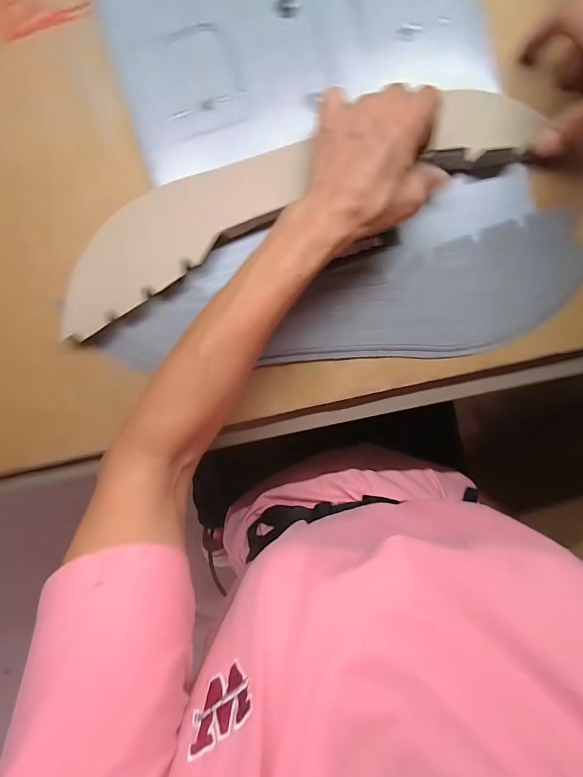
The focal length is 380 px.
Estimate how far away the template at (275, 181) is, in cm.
29.3
